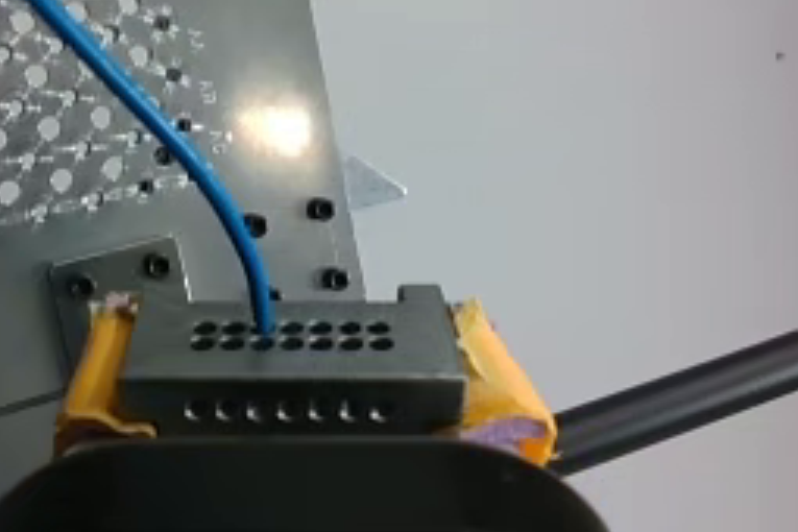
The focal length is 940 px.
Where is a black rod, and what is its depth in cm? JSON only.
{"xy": [718, 389], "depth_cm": 48.8}
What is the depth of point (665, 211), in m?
0.475
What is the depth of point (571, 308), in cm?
46.6
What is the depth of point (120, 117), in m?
0.361
